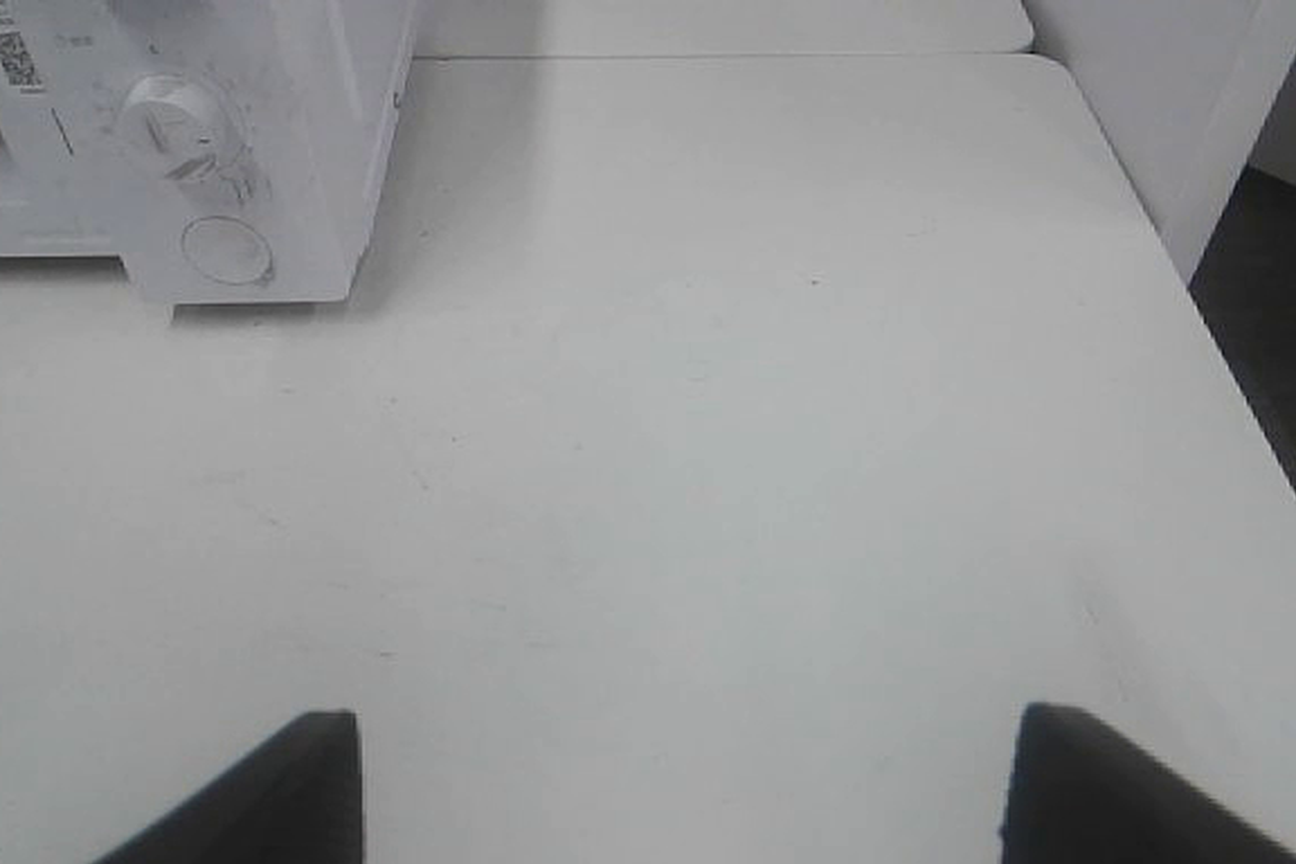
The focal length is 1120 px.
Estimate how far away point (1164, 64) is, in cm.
58.1
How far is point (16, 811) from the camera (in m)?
0.37
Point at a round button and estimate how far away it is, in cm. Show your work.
Pixel: (228, 250)
Edges: (183, 250), (271, 250)
Size in the image = 271 - 183 = 88 px
Real size: about 3.7 cm
Distance from the camera = focal length * real size / size in the image = 1120 * 3.7 / 88 = 47.1 cm
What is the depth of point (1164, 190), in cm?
58.6
